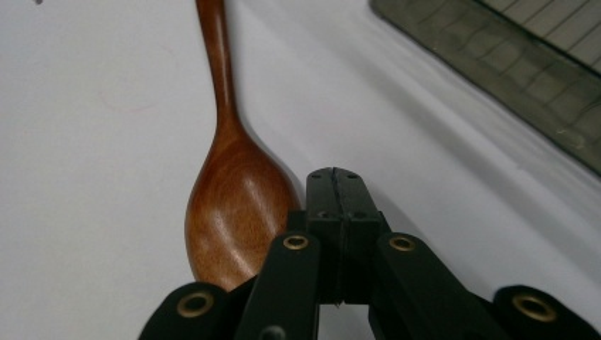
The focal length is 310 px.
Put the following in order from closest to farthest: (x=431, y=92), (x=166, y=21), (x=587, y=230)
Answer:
(x=587, y=230) → (x=431, y=92) → (x=166, y=21)

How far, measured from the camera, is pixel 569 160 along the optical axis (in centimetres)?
10.7

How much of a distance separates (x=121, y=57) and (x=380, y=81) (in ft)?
0.411

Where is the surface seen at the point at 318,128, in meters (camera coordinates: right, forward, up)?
(0.007, 0.124, 0.017)

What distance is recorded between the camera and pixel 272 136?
125mm

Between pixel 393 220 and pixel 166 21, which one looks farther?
pixel 166 21

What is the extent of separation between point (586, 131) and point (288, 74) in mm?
107

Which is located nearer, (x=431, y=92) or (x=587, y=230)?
(x=587, y=230)

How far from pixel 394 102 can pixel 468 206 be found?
48 mm

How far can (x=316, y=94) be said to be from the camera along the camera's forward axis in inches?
5.11

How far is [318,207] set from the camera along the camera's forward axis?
0.254 feet

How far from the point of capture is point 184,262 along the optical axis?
11.0cm

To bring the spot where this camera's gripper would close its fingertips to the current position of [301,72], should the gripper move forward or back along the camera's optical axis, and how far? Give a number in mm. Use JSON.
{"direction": "forward", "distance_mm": 22}

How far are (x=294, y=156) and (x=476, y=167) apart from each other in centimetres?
6.7

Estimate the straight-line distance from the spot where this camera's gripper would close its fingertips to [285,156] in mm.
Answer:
21

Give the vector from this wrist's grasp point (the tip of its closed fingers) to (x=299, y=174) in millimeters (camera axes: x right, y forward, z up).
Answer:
(-9, 4, 5)

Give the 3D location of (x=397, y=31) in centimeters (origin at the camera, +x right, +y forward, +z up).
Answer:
(4.4, 13.7, 6.2)

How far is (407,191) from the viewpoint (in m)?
0.110

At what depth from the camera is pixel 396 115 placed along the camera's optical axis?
0.122 meters

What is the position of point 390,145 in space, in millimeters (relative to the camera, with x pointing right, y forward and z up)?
(34, 117, 9)

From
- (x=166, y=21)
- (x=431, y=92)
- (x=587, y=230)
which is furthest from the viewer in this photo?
(x=166, y=21)

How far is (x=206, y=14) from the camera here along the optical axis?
14.5cm

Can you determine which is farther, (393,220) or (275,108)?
(275,108)

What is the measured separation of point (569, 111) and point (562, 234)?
0.040 metres

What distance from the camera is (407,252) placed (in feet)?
0.212

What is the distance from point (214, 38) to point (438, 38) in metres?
0.096

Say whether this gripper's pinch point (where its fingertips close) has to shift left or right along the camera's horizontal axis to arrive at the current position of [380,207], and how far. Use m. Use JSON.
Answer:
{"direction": "right", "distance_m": 0.020}
